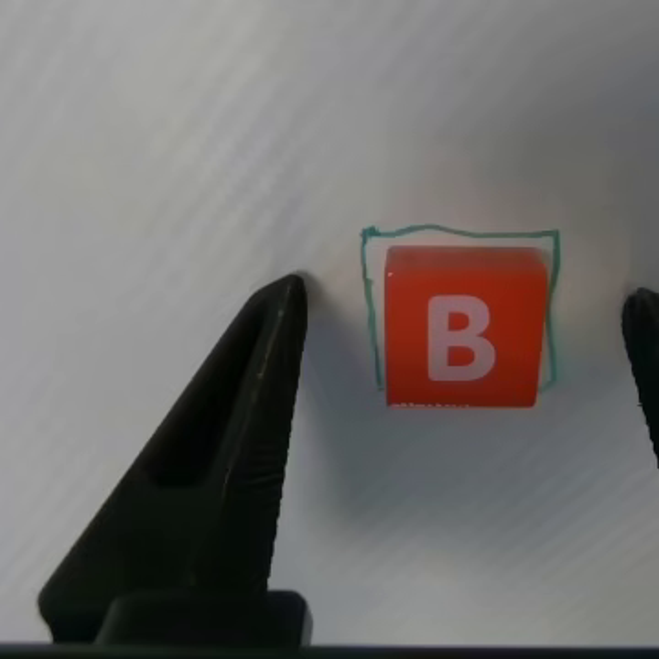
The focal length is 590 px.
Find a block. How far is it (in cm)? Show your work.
Location: (464, 291)
Edge pixels: (385, 325), (544, 325)
Size in pixels = 544 − 385 = 159 px
True size ≈ 3.0 cm
Depth = focal length × true size ÷ size in pixels = 590 × 3.0 ÷ 159 = 11.1 cm
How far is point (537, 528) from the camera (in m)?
0.15
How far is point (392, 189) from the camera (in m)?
0.11
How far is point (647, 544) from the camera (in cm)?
15.1
